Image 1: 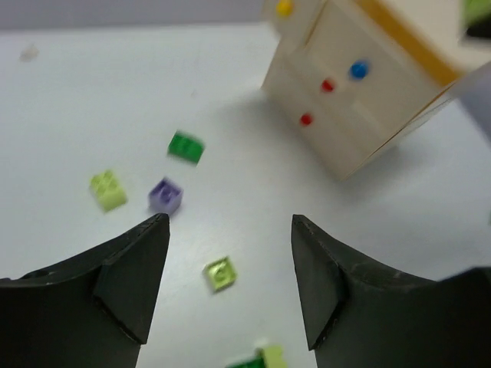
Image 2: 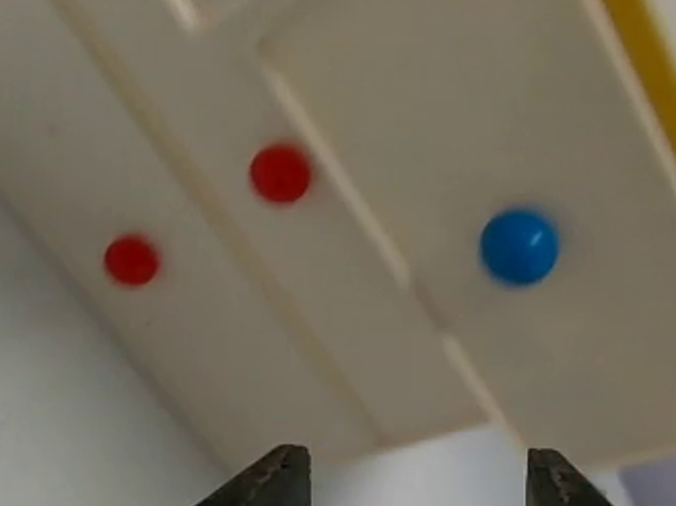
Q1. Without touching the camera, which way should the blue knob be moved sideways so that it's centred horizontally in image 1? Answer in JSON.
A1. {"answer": "left"}

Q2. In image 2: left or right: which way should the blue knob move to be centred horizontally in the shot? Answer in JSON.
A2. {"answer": "left"}

